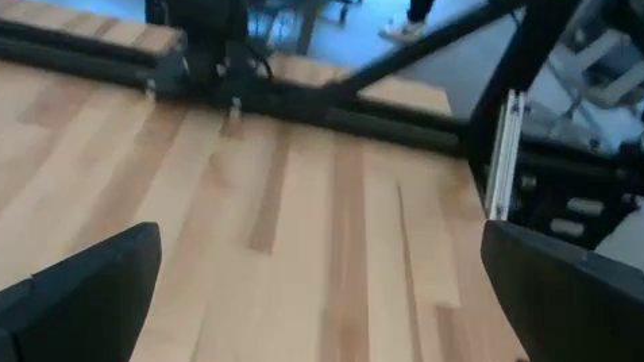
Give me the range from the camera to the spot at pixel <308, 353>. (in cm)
~33.6 centimetres
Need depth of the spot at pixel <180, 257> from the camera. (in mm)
~372 millimetres
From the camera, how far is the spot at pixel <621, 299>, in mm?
~73 millimetres
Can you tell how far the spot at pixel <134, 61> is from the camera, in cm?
~56.2 centimetres
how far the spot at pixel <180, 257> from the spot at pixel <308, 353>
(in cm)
~13.4 centimetres
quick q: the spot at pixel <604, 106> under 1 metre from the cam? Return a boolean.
false
